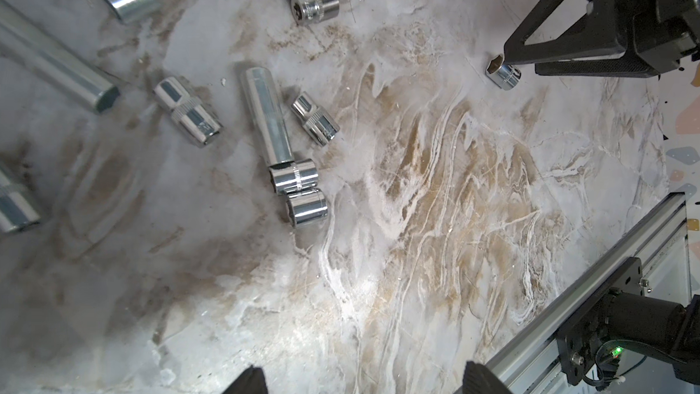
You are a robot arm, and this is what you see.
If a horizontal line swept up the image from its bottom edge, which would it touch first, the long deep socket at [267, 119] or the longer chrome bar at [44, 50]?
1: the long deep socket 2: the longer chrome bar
1
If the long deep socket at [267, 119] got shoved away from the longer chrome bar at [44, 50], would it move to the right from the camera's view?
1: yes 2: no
1
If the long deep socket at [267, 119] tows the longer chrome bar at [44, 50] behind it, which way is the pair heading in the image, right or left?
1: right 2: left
1
